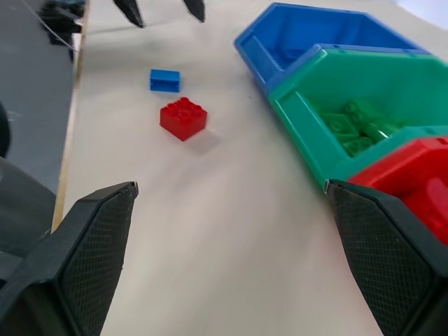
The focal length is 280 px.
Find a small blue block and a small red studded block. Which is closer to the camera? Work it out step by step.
Small blue block: pixel (165, 80), depth ≈ 29.8 cm
Small red studded block: pixel (183, 118), depth ≈ 25.0 cm
Comparison: 25.0 < 29.8
Closer to the camera: small red studded block
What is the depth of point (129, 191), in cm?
9.4
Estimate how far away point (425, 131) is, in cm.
18.4
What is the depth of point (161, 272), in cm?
17.4
